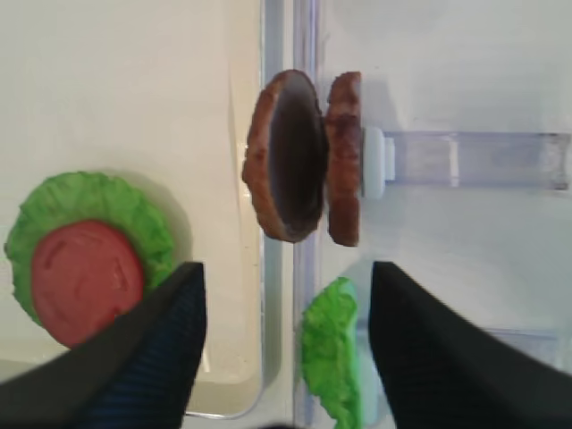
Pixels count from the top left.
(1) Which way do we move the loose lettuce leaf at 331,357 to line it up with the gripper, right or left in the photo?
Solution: left
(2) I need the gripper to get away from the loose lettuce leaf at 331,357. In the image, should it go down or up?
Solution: up
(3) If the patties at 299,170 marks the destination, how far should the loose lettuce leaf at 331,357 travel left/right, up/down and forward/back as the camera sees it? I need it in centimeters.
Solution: 2.2 centimeters left, 11.9 centimeters up and 5.4 centimeters back
